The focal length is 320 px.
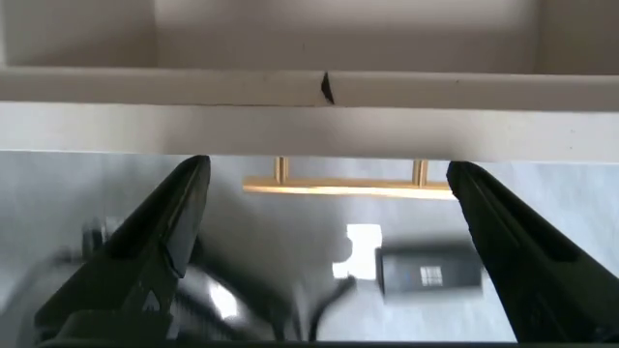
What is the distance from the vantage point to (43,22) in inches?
6.20

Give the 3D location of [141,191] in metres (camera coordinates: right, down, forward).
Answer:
(-0.385, 0.040, 0.727)

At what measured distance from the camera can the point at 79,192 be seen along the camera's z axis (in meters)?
0.74

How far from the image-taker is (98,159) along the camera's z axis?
723 millimetres

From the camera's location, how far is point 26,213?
0.76 meters

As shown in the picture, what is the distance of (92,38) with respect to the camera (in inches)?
7.03

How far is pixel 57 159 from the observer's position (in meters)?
0.74

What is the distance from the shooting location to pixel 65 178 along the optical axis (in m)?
0.74

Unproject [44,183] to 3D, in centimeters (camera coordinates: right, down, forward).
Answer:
(-62.8, 2.0, 74.4)

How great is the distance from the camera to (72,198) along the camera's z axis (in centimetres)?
74.1

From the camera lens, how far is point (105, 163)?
2.399ft
